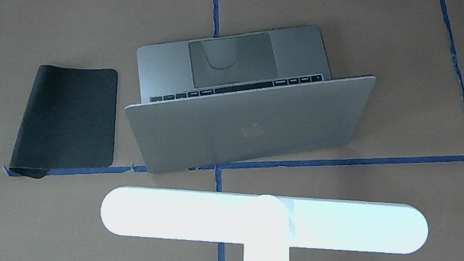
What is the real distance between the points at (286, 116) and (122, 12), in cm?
38.9
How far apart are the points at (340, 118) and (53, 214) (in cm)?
43.2
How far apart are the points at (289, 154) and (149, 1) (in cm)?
36.2
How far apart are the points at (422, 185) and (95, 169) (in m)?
0.50
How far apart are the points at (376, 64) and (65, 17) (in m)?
0.53
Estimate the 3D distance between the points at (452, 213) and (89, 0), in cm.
68.2
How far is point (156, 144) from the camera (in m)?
0.72
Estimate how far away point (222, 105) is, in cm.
66.5
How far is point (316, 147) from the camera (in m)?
0.85
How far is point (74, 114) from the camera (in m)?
0.86
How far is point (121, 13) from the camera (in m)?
0.94
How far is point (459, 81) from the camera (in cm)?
91.8
